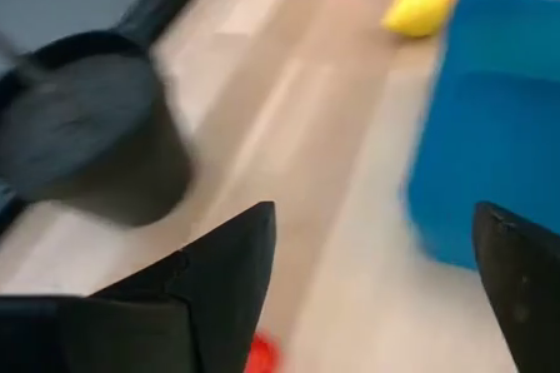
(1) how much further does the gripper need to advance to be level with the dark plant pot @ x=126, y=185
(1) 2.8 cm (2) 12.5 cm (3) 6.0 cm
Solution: (2)
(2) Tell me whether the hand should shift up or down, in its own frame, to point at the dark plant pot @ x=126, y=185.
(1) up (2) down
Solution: (2)
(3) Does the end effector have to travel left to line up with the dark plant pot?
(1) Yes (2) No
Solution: (1)
